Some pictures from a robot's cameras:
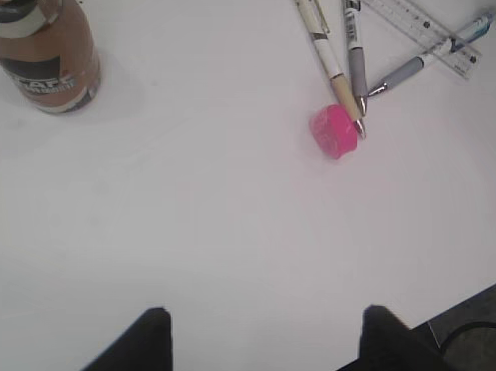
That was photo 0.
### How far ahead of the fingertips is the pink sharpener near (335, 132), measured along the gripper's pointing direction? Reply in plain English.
Looks like 258 millimeters.

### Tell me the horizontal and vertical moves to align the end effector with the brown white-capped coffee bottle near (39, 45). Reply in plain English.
Translate 120 millimeters to the left and 62 millimeters up.

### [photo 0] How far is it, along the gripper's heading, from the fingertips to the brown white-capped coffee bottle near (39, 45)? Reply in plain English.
175 millimeters or so.

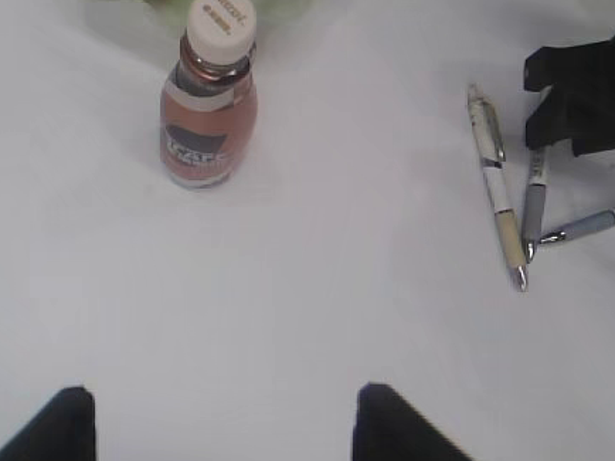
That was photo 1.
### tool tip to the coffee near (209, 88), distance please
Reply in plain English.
Approximately 258 millimeters.

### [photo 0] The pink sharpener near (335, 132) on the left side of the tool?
No

